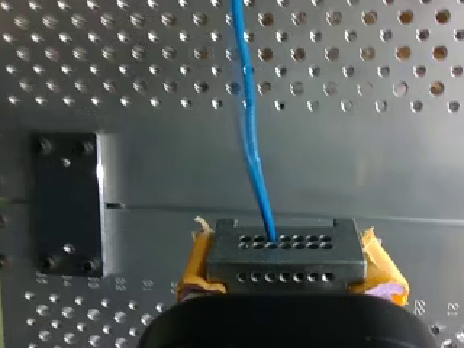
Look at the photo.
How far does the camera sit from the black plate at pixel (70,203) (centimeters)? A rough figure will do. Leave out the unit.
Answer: 29
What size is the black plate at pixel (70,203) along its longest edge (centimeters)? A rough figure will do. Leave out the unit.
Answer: 10
